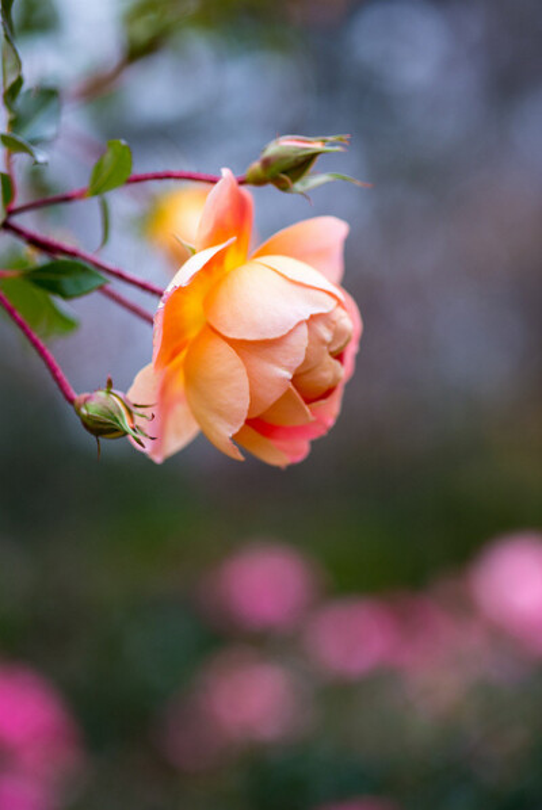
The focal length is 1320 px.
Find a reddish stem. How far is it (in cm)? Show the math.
Location: (129, 180)
Edge pixels: (10, 210), (243, 178)
Apparent size = sqrt((243 - 10)^2 + (210 - 178)^2) = 235 px
True size ≈ 7.1 cm
Distance from the camera = focal length * true size / apparent size = 1320 * 7.1 / 235 = 39.9 cm
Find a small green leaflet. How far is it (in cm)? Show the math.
Location: (65, 278)
Edge pixels: (25, 275), (106, 281)
Apparent size = sqrt((106 - 25)^2 + (281 - 275)^2) = 81 px
True size ≈ 2.4 cm
Distance from the camera = focal length * true size / apparent size = 1320 * 2.4 / 81 = 39.1 cm
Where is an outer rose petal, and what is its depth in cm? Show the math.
Location: (217, 389)
Edge pixels: (205, 328), (229, 455)
Apparent size = sqrt((229 - 205)^2 + (455 - 328)^2) = 129 px
True size ≈ 3.7 cm
Distance from the camera = focal length * true size / apparent size = 1320 * 3.7 / 129 = 37.9 cm
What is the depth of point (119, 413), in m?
0.362
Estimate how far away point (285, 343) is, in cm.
37.6
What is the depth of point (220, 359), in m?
0.379
